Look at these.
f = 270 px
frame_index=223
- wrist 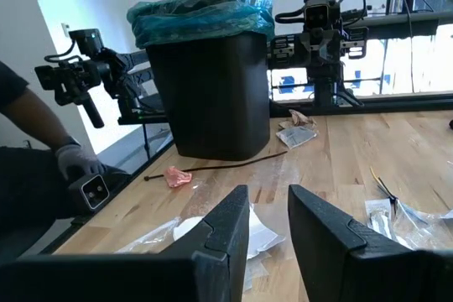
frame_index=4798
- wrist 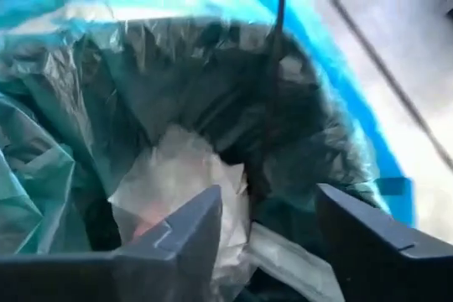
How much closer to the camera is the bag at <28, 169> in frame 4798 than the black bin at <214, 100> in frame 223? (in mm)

373 mm.

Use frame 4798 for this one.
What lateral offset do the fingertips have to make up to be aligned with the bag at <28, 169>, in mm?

94 mm to the left.

